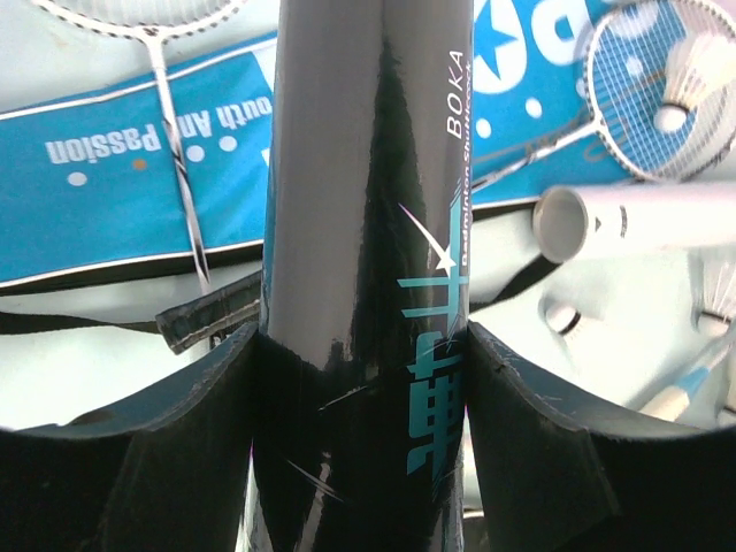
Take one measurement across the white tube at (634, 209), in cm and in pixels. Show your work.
True size ≈ 5.9 cm
Edge pixels: (633, 184), (636, 252)
Size in pixels = √((636 − 633)² + (252 − 184)²) = 68 px
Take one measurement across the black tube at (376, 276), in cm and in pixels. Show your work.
True size ≈ 5.7 cm
Edge pixels: (264, 273), (466, 279)
Size in pixels = √((466 − 264)² + (279 − 273)²) = 202 px
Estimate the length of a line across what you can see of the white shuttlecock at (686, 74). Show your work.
True size ≈ 5.5 cm
Edge pixels: (668, 55), (706, 96)
Size in pixels = √((706 − 668)² + (96 − 55)²) = 56 px
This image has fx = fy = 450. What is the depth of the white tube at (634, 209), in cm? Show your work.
Depth = focal length × true size / size in pixels = 450 × 5.9 / 68 = 39.0 cm
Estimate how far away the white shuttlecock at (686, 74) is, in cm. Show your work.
Depth = focal length × true size / size in pixels = 450 × 5.5 / 56 = 44.2 cm
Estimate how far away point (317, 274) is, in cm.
11.5
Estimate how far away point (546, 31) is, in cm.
42.8
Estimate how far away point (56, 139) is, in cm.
29.2
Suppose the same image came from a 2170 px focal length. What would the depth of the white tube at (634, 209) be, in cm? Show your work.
Depth = focal length × true size / size in pixels = 2170 × 5.9 / 68 = 188.3 cm
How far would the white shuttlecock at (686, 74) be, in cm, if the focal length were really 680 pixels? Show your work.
Depth = focal length × true size / size in pixels = 680 × 5.5 / 56 = 66.8 cm
